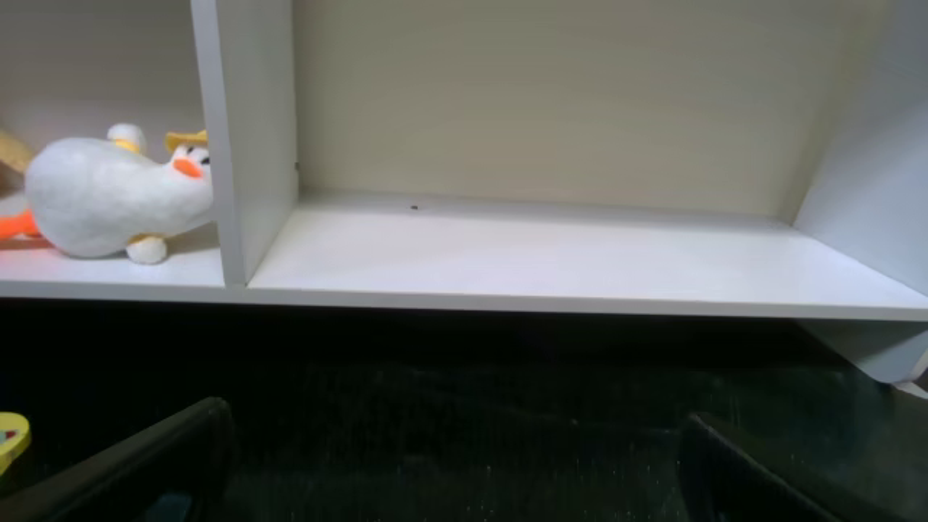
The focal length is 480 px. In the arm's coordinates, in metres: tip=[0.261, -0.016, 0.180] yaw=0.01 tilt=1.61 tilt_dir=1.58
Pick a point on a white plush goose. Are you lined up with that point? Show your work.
White plush goose: at (109, 196)
Spot straight below the gripper: below the picture
Error right in the picture ~ -0.216 m
Error up in the picture ~ 0.196 m
Picture right, in the arm's axes = (cos(yaw), sin(yaw)) = (cos(0.01), sin(0.01)) = (1.000, 0.010)
Picture up, in the arm's axes = (-sin(yaw), cos(yaw)) = (-0.010, 1.000)
Move = error right * picture right + error up * picture up = -0.216 * (1.000, 0.010) + 0.196 * (-0.010, 1.000) = (-0.218, 0.194) m
New position = tip + move = (0.261, -0.016) + (-0.218, 0.194) = (0.043, 0.178) m
Distance to move = sqrt((-0.218)**2 + 0.194**2) = 0.292 m
Lined up (within 0.02 m)? 0.292 >= 0.02, so no
